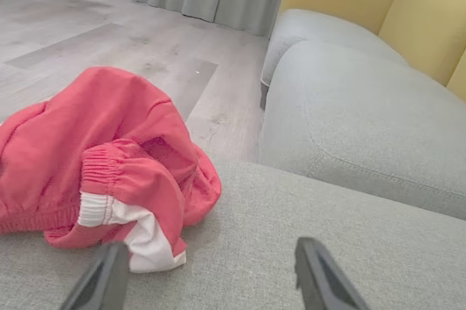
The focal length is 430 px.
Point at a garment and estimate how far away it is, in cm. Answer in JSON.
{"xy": [90, 171], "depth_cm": 22.1}
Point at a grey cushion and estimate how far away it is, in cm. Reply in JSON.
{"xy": [371, 129], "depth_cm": 74.3}
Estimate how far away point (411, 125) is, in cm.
79.8
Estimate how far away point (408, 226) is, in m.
0.42
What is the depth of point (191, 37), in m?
2.84
